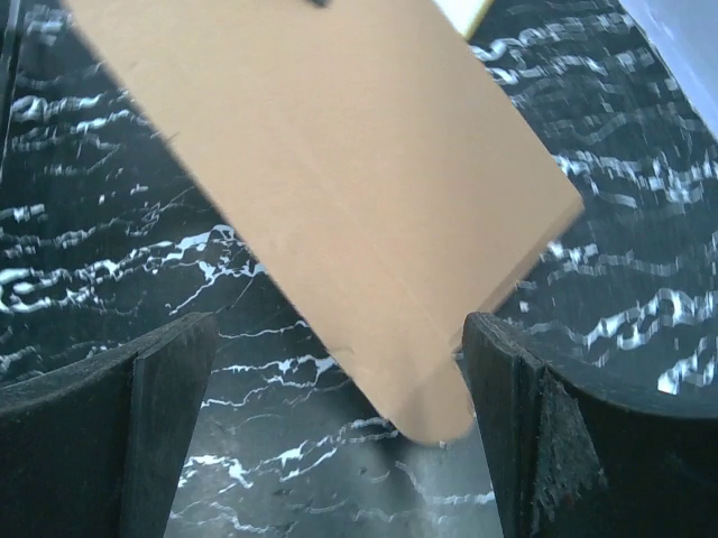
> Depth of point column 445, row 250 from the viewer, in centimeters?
28 cm.
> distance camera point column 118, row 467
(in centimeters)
9 cm, roughly.
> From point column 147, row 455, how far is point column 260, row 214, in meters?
About 0.16 m apart.
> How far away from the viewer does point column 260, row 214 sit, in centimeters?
It's about 24 cm away.
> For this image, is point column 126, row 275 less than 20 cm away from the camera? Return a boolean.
false
